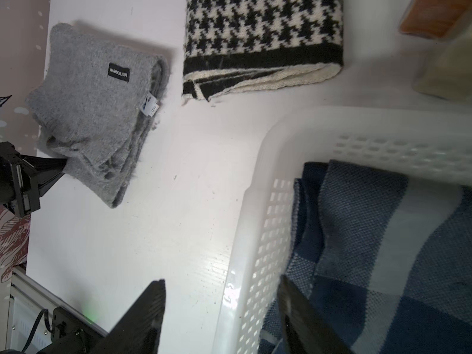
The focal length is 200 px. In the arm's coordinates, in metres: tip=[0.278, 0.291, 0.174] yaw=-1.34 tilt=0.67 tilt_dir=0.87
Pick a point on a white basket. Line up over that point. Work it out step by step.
White basket: at (441, 146)
Spot straight below the gripper: (255, 253)
Gap right in the picture ~ 0.109 m
Gap up in the picture ~ 0.070 m
Picture right, in the arm's axes = (cos(yaw), sin(yaw)) = (cos(-1.34), sin(-1.34)) = (0.229, -0.973)
Picture up, in the arm's axes = (-sin(yaw), cos(yaw)) = (0.973, 0.229)
Move = gap right * picture right + gap up * picture up = 0.109 * (0.229, -0.973) + 0.070 * (0.973, 0.229) = (0.093, -0.090) m
New position = tip + move = (0.278, 0.291) + (0.093, -0.090) = (0.371, 0.201) m
Length of the move = sqrt(0.093**2 + (-0.090)**2) = 0.129 m
Lined up before moving (within 0.02 m)? 0.129 >= 0.02, so no
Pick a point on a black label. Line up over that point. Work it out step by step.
Black label: at (118, 72)
Spot straight below the gripper: (255, 253)
Gap right in the picture ~ -0.227 m
Gap up in the picture ~ 0.211 m
Picture right, in the arm's axes = (cos(yaw), sin(yaw)) = (cos(-1.34), sin(-1.34)) = (0.229, -0.973)
Picture up, in the arm's axes = (-sin(yaw), cos(yaw)) = (0.973, 0.229)
Move = gap right * picture right + gap up * picture up = -0.227 * (0.229, -0.973) + 0.211 * (0.973, 0.229) = (0.153, 0.269) m
New position = tip + move = (0.278, 0.291) + (0.153, 0.269) = (0.431, 0.560) m
Length of the move = sqrt(0.153**2 + 0.269**2) = 0.309 m
Lined up before moving (within 0.02 m)? 0.309 >= 0.02, so no
